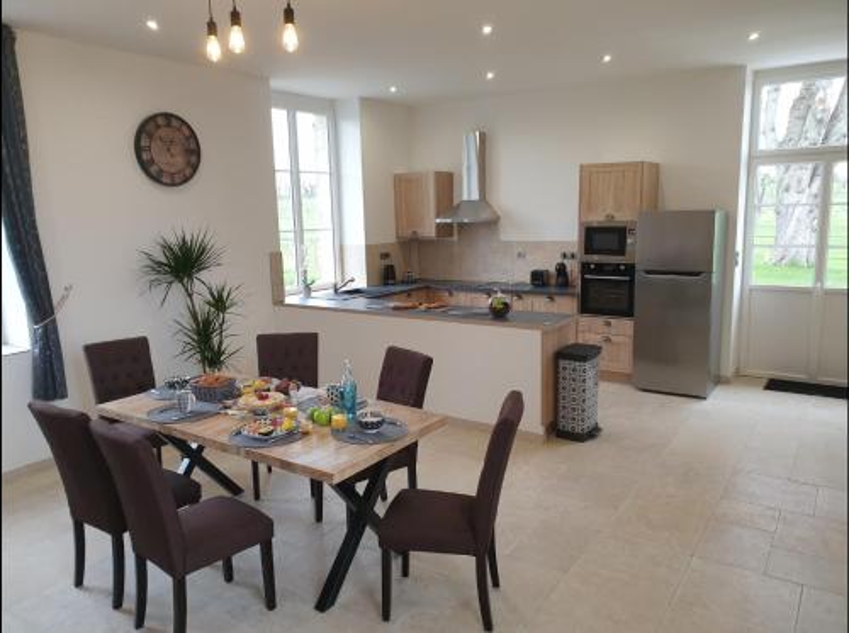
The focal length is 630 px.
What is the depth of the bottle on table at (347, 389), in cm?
313.1
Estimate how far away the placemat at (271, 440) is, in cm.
282.0
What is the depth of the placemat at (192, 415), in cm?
322.9
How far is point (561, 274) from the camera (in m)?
6.592
